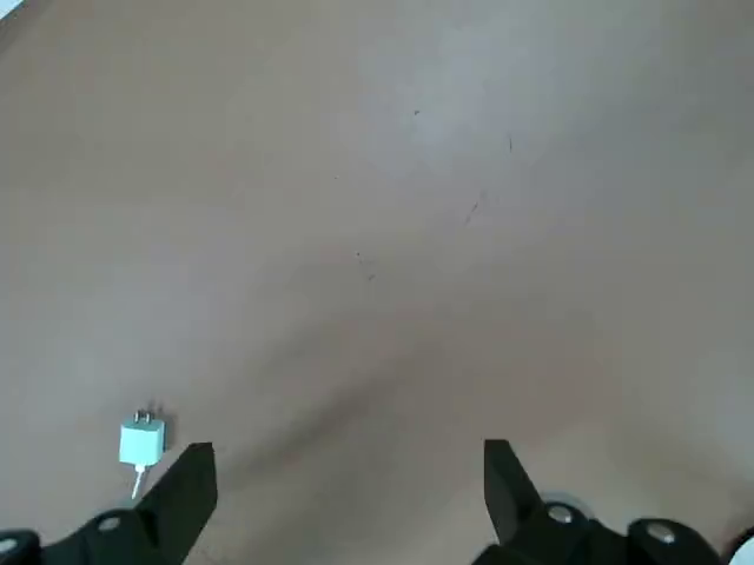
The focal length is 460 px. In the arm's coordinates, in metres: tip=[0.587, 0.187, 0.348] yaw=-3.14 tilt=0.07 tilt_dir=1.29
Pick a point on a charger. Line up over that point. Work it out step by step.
Charger: pixel (140, 443)
Where the gripper would land: (377, 277)
Offset right in the picture: about -0.263 m
Offset up in the picture: about -0.181 m
Picture right, in the arm's axes = (cos(yaw), sin(yaw)) = (cos(-3.14), sin(-3.14)) = (-1.000, -0.002)
Picture up, in the arm's axes = (-sin(yaw), cos(yaw)) = (0.002, -1.000)
Move = offset right * picture right + offset up * picture up = -0.263 * (-1.000, -0.002) + (-0.181) * (0.002, -1.000) = (0.263, 0.182) m
Goal = tip + move = (0.587, 0.187) + (0.263, 0.182) = (0.850, 0.369) m
Distance to move = sqrt(0.263^2 + 0.182^2) = 0.320 m
Lined up already (within 0.02 m)? 0.320 >= 0.02, so no
